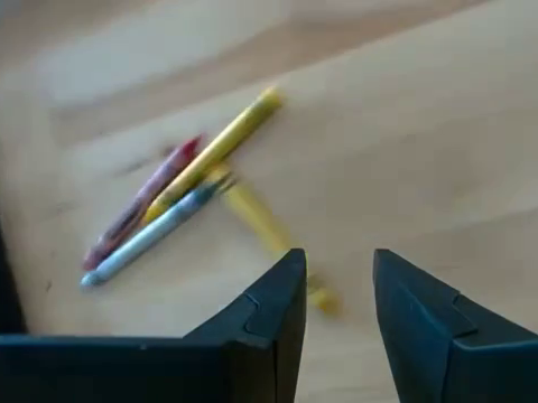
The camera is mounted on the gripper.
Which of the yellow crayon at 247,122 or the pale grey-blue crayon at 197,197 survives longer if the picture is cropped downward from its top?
the pale grey-blue crayon
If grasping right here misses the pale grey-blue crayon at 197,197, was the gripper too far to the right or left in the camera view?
right
